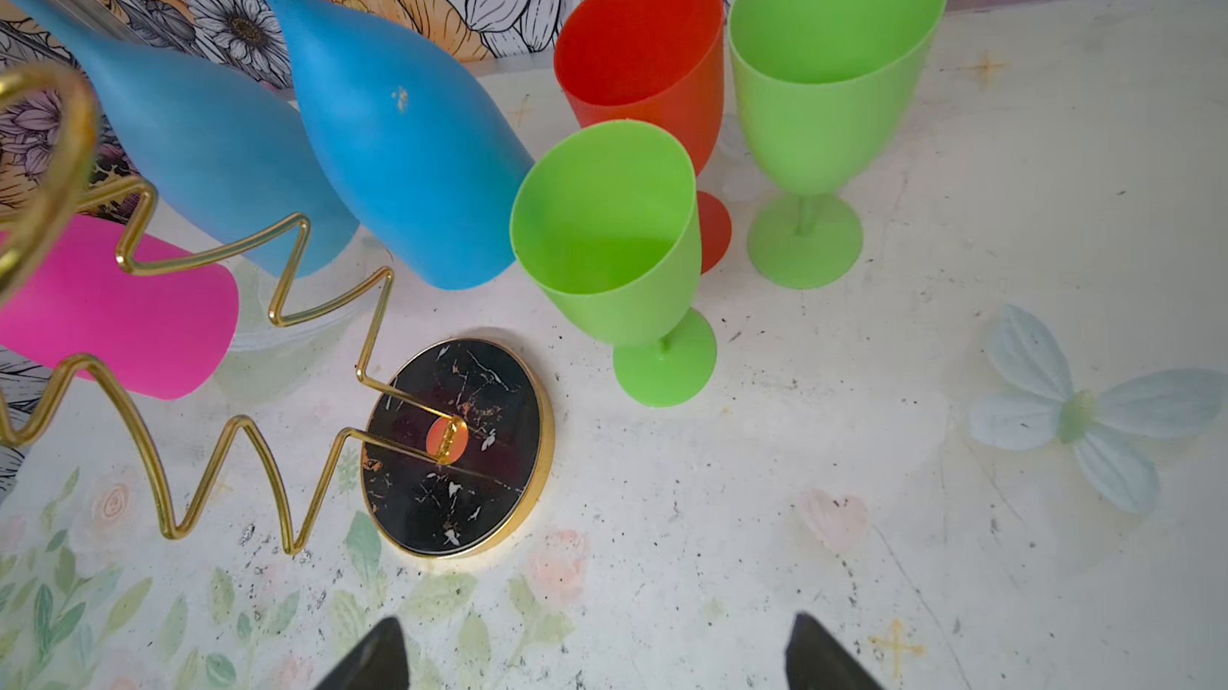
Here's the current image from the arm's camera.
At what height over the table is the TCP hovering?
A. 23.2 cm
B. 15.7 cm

A. 23.2 cm

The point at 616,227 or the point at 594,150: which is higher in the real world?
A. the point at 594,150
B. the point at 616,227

A. the point at 594,150

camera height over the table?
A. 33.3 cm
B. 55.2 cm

A. 33.3 cm

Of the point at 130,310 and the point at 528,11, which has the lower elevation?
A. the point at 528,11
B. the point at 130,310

A. the point at 528,11

